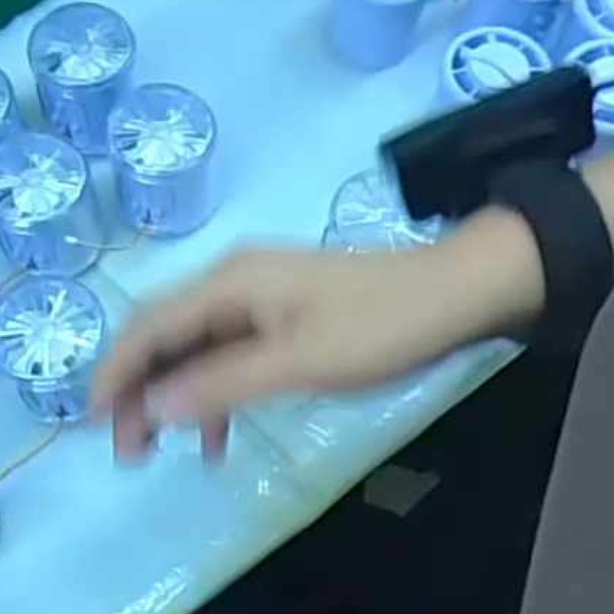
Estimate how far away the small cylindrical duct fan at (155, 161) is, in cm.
45.7
